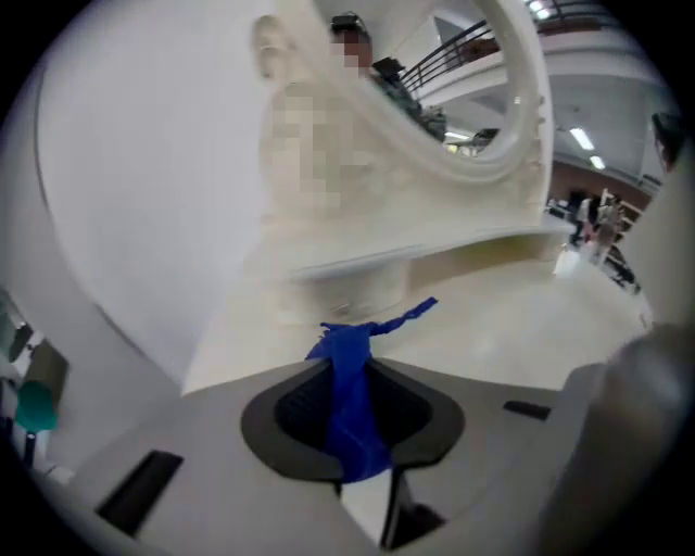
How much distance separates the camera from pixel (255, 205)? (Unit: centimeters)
21.2 centimeters

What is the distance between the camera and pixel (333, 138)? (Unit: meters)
0.174 meters

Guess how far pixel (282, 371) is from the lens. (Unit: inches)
3.0 inches

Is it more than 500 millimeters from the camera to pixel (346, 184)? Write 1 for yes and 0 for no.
0

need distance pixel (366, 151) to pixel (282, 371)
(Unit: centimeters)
26.2 centimeters

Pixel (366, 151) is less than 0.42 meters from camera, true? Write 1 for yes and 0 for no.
1

